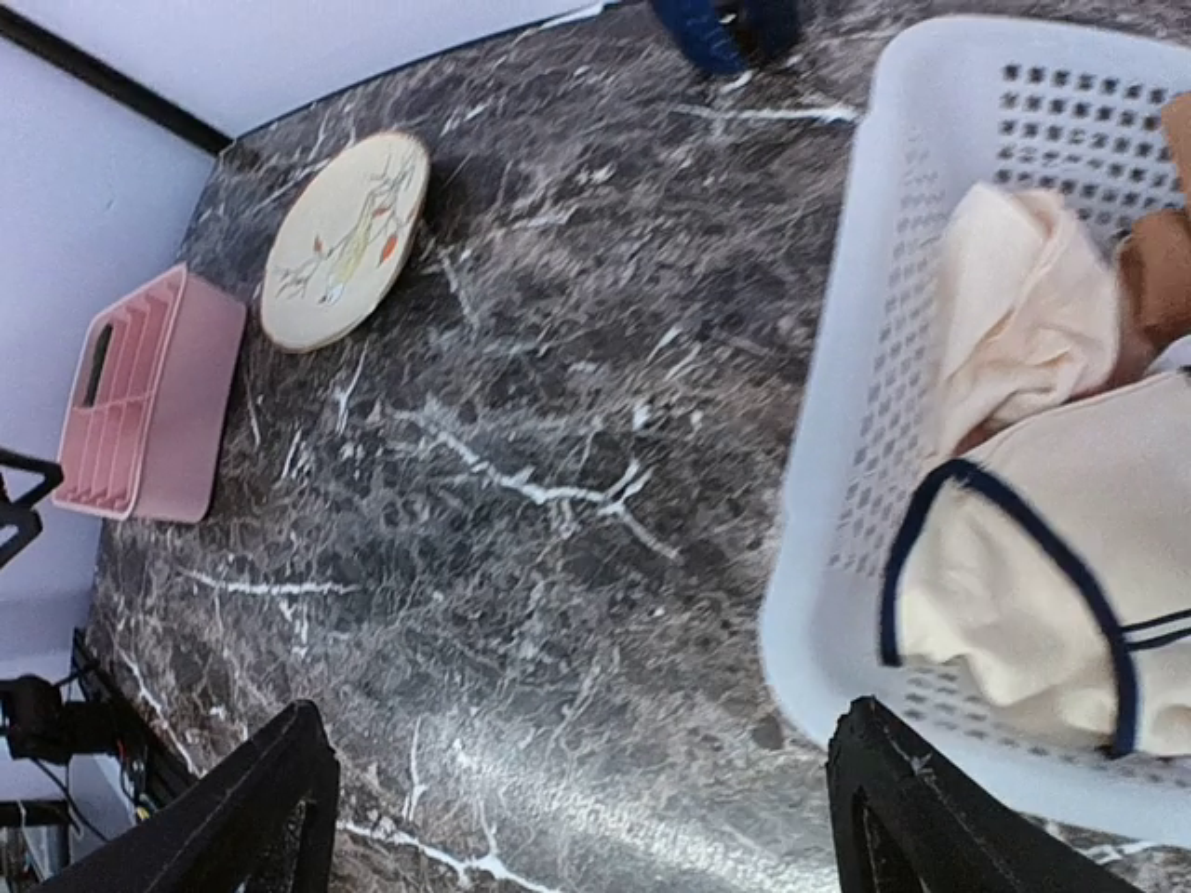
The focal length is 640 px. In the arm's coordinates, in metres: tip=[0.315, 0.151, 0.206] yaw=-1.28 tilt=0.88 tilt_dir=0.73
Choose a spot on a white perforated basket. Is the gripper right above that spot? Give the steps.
White perforated basket: at (838, 484)
Spot straight below the gripper: (788, 689)
Gap right in the image ≈ 0.036 m
Gap up in the image ≈ 0.065 m
Image right, in the arm's axes = (cos(yaw), sin(yaw)) = (cos(-1.28), sin(-1.28)) = (0.287, -0.958)
Image up, in the arm's axes = (-sin(yaw), cos(yaw)) = (0.958, 0.287)
Move = gap right × image right + gap up × image up = 0.036 × (0.287, -0.958) + 0.065 × (0.958, 0.287) = (0.073, -0.016) m
New position = tip + move = (0.315, 0.151) + (0.073, -0.016) = (0.388, 0.135) m
Distance to move = √(0.073² + (-0.016)²) = 0.075 m
Lined up (within 0.02 m)? 0.075 ≥ 0.02, so no
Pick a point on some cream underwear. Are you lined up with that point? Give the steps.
Cream underwear: at (1043, 579)
Spot straight below the gripper: (788, 689)
Gap right in the image ≈ 0.098 m
Gap up in the image ≈ 0.030 m
Image right, in the arm's axes = (cos(yaw), sin(yaw)) = (cos(-1.28), sin(-1.28)) = (0.287, -0.958)
Image up, in the arm's axes = (-sin(yaw), cos(yaw)) = (0.958, 0.287)
Move = gap right × image right + gap up × image up = 0.098 × (0.287, -0.958) + 0.030 × (0.958, 0.287) = (0.057, -0.085) m
New position = tip + move = (0.315, 0.151) + (0.057, -0.085) = (0.372, 0.066) m
Distance to move = √(0.057² + (-0.085)²) = 0.102 m
Lined up (within 0.02 m)? 0.102 ≥ 0.02, so no
